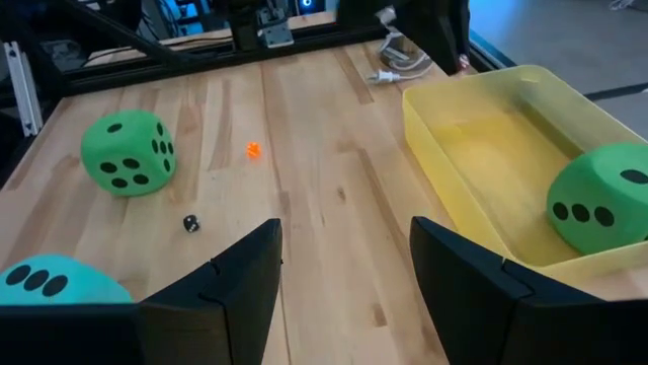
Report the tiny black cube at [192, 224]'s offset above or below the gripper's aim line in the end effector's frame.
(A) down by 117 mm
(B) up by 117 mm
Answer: (A) down by 117 mm
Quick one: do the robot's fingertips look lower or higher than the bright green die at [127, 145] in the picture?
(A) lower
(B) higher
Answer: (A) lower
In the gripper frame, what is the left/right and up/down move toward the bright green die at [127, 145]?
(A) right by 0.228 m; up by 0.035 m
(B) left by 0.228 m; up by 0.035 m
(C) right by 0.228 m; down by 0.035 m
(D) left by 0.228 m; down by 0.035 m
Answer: (D) left by 0.228 m; down by 0.035 m
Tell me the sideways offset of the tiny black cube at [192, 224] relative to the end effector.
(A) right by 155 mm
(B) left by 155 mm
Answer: (B) left by 155 mm
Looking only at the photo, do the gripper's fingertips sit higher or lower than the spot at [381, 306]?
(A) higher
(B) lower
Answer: (A) higher
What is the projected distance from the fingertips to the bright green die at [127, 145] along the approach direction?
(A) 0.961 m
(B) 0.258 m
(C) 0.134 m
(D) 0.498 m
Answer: (B) 0.258 m
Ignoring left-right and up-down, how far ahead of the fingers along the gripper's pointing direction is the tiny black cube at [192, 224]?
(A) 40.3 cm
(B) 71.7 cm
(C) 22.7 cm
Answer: (C) 22.7 cm
